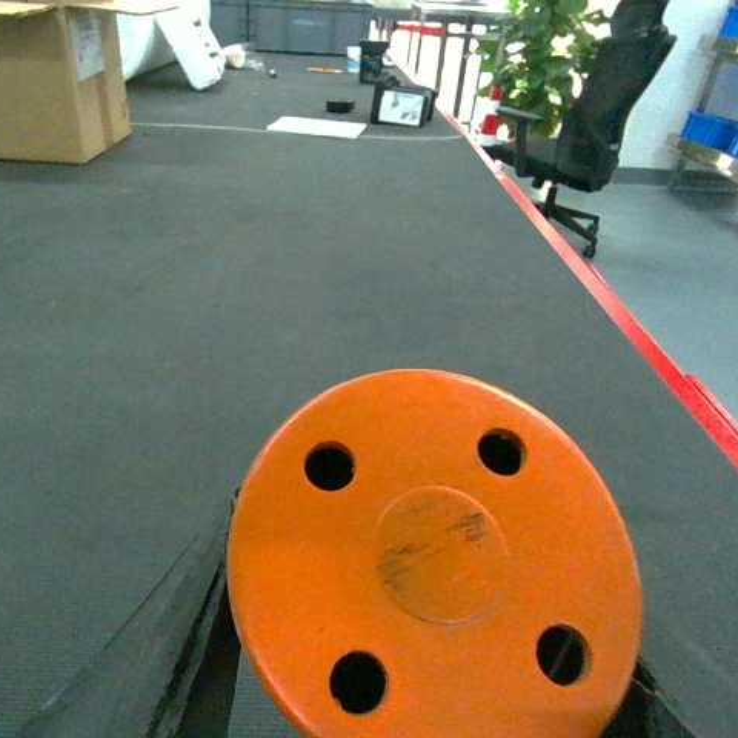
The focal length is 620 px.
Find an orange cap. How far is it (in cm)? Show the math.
Location: (435, 558)
Edge pixels: (228, 554), (632, 554)
Size in the image = 632 - 228 = 404 px
Actual size ≈ 4.6 cm
Distance from the camera = focal length · actual size / size in the image = 620 · 4.6 / 404 = 7.1 cm
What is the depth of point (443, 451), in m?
0.07
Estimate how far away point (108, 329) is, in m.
0.62
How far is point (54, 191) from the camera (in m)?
0.98
